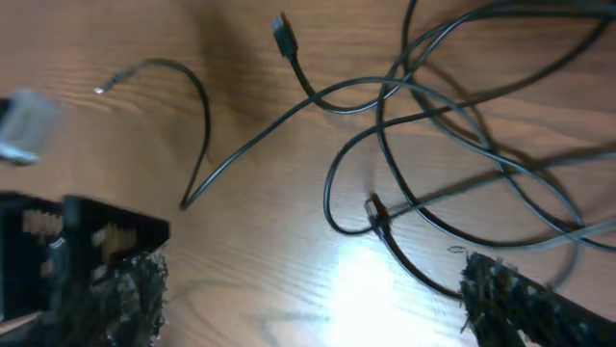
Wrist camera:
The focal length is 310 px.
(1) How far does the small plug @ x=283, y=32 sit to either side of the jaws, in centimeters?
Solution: For the small plug @ x=283, y=32: 2.3 cm left.
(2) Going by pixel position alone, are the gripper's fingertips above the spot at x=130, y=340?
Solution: Yes.
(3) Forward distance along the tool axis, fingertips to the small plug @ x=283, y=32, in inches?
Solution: About 10.2 in along the axis.
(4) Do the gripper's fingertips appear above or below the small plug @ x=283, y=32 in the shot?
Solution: The gripper's fingertips appear below the small plug @ x=283, y=32 in the shot.
